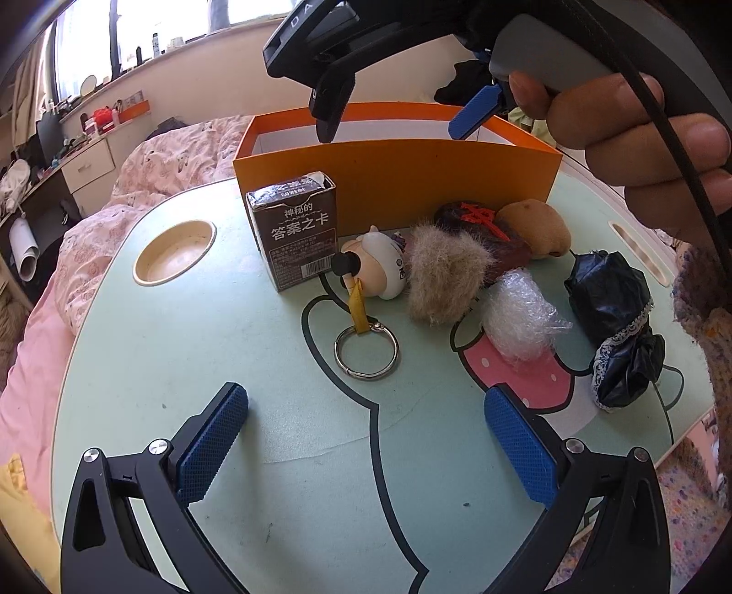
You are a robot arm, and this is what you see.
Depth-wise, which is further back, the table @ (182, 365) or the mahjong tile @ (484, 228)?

The mahjong tile, it's more distant.

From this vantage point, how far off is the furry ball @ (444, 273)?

I'd estimate 10.7 centimetres.

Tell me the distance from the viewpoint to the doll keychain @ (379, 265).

Estimated at 12.5 centimetres.

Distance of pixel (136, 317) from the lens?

I'd say 13.8 centimetres.

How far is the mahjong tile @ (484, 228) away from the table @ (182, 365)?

Around 18.0 centimetres.

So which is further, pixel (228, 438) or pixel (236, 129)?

Pixel (236, 129) sits farther back.

